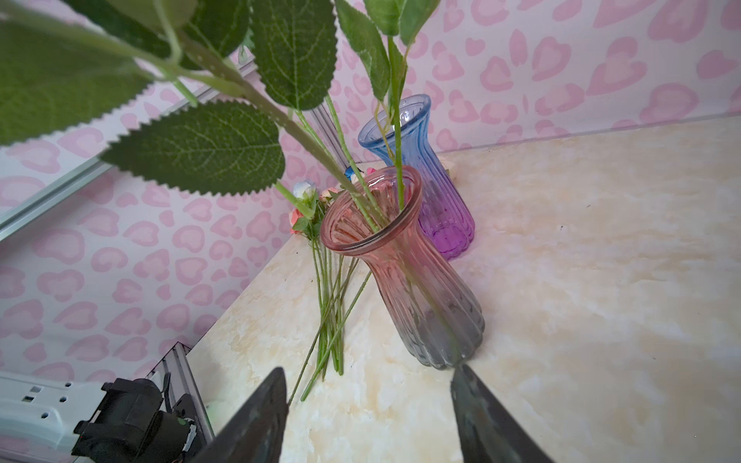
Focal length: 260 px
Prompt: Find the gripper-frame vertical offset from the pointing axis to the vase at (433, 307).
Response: You'd move 9.0 cm down.

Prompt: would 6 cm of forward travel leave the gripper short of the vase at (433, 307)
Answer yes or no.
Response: yes

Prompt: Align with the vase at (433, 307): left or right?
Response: For the vase at (433, 307), it's right.

